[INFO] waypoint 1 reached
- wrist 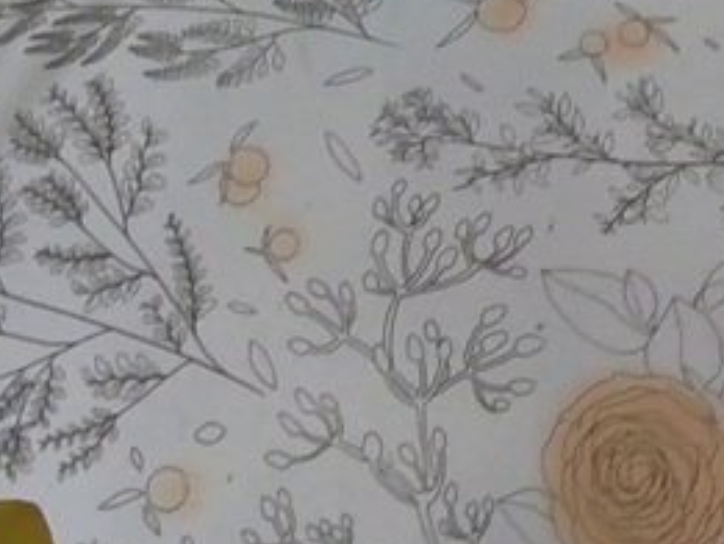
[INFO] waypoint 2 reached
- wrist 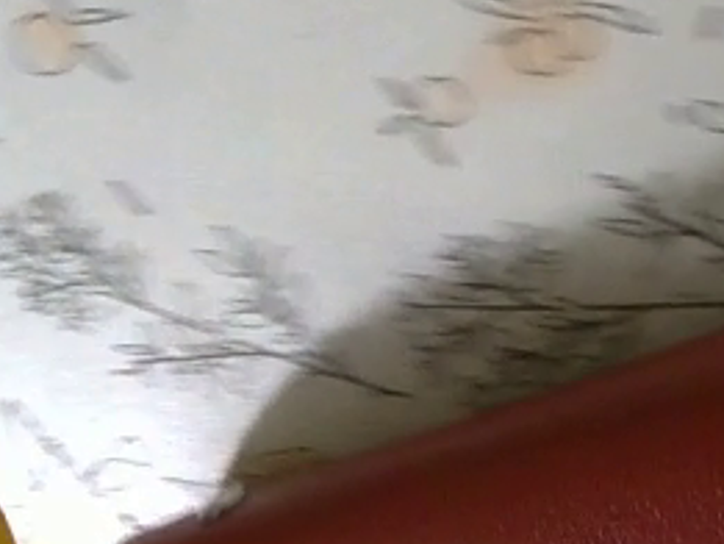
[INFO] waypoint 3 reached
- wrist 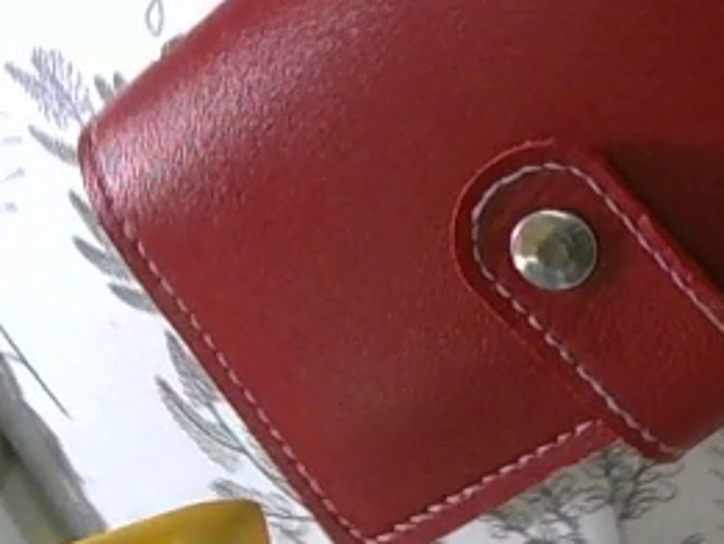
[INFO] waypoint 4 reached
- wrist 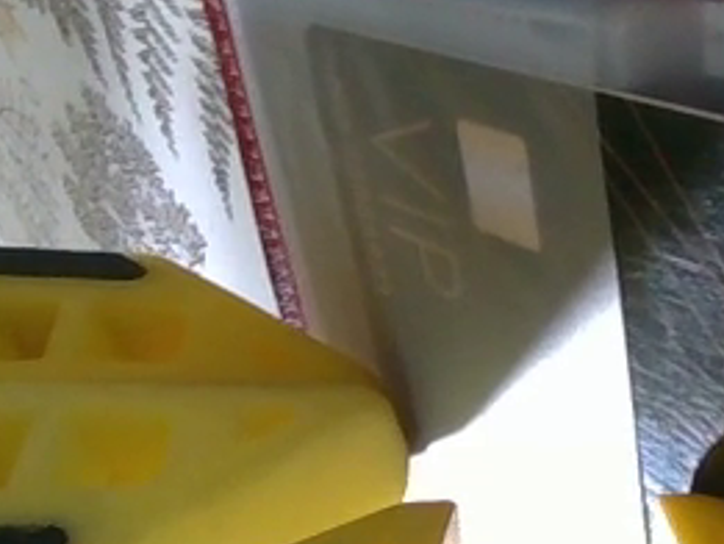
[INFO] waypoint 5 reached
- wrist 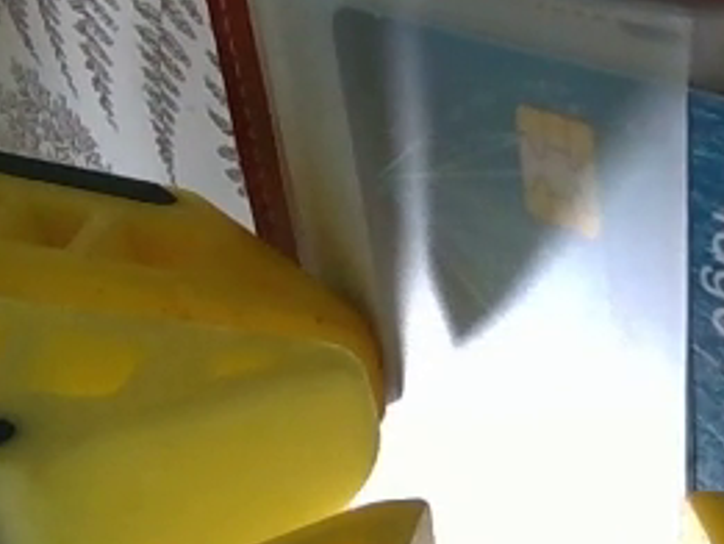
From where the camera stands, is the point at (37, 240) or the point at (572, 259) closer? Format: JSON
{"answer": "point at (572, 259)"}
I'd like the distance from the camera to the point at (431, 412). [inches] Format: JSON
{"answer_in": 5.4}
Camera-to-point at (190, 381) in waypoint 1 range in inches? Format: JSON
{"answer_in": 9.5}
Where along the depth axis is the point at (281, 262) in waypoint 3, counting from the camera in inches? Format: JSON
{"answer_in": 5.5}
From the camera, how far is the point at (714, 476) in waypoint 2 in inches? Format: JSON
{"answer_in": 3.7}
